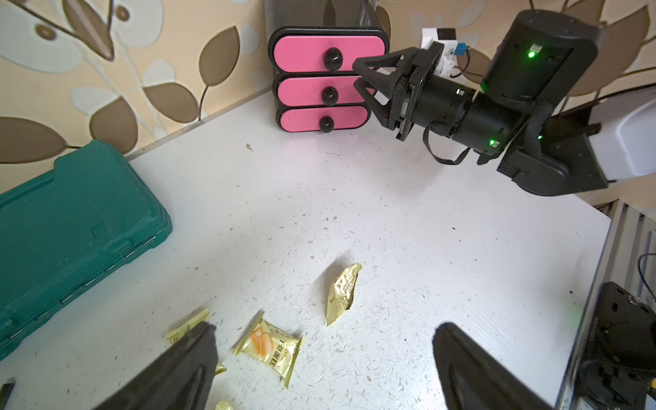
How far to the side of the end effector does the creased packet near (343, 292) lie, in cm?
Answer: For the creased packet near (343, 292): 2.2cm to the right.
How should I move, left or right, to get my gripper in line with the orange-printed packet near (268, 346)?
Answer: From what I can see, left.
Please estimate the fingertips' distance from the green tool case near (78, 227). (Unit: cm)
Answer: It's 37.4cm.
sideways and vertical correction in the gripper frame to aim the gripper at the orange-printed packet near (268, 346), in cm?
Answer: The sideways and vertical offset from the gripper's axis to the orange-printed packet near (268, 346) is 7.2cm to the left and 18.6cm down.
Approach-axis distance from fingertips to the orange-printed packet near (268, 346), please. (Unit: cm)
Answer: Something like 11.5cm.
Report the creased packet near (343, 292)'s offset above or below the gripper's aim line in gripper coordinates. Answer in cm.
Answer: For the arm to point straight at the creased packet near (343, 292), its up/down shift in the end effector's frame is 15.2cm down.
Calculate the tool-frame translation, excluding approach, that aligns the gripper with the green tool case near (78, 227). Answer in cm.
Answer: To line the gripper up with the green tool case near (78, 227) in its own frame, it should move 31.7cm to the left and 6.9cm down.
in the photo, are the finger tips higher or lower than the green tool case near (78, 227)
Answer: The finger tips are lower in the photo.
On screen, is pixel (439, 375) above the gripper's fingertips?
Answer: No.
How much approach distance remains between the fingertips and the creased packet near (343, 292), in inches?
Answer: Close to 6.4in.
